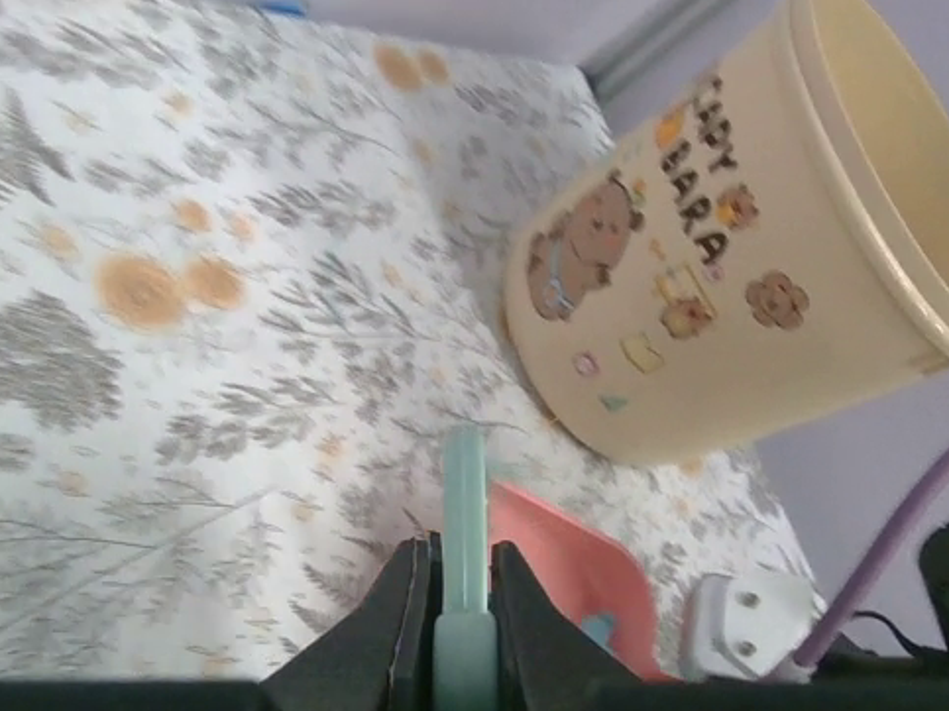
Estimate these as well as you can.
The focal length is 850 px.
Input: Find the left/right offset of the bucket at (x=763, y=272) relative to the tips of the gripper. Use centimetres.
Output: Right 14.9 centimetres
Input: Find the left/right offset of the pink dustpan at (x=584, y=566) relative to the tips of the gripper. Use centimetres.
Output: Right 6.1 centimetres
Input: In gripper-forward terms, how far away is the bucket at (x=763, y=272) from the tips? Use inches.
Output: Approx. 10.3 inches
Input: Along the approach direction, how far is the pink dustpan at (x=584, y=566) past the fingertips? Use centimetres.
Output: Approx. 16.1 centimetres
